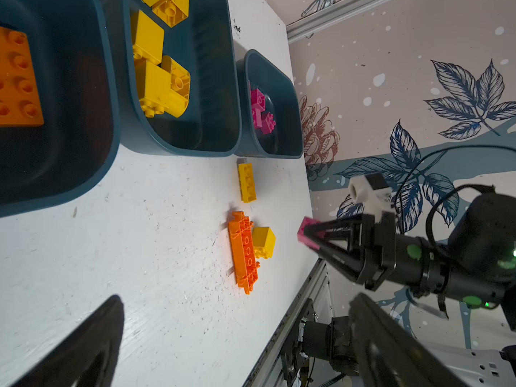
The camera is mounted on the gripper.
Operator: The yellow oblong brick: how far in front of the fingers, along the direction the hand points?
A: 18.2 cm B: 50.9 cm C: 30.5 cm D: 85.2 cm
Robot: C: 30.5 cm
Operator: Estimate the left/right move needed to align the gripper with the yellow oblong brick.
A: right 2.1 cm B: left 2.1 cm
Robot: A: right 2.1 cm
